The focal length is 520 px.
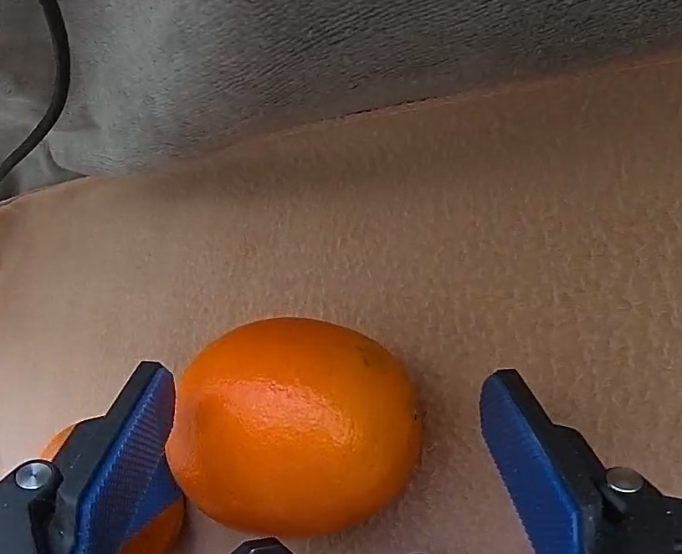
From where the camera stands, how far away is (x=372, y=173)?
6.74 inches

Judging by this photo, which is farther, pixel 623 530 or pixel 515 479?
pixel 515 479

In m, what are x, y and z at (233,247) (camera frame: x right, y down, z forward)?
(-0.044, -0.012, 0.207)

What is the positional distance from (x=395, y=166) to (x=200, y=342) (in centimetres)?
10.9

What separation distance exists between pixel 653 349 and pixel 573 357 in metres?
0.023

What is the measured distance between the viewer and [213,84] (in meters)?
0.133

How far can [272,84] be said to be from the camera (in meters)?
0.131

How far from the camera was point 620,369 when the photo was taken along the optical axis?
0.120 m

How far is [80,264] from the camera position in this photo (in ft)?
0.925

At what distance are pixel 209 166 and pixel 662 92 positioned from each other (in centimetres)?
18.2

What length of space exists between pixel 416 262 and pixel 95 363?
0.190m

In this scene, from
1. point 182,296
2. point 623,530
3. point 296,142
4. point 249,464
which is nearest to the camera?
point 623,530

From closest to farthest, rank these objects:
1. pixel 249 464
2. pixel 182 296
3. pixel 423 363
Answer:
pixel 249 464, pixel 423 363, pixel 182 296

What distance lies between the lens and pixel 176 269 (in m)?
0.227

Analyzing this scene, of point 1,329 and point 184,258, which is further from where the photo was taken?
point 1,329

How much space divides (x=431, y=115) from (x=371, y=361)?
0.267ft

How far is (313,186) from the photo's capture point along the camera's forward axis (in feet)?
0.610

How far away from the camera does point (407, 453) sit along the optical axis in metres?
0.127

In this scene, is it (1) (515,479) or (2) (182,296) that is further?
(2) (182,296)

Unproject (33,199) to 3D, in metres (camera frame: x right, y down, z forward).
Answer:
(-0.209, -0.050, 0.305)

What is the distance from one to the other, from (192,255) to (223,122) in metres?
0.076

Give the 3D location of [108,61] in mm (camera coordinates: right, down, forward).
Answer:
(-72, -66, 139)

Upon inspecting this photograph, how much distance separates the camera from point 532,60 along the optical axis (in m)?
0.117
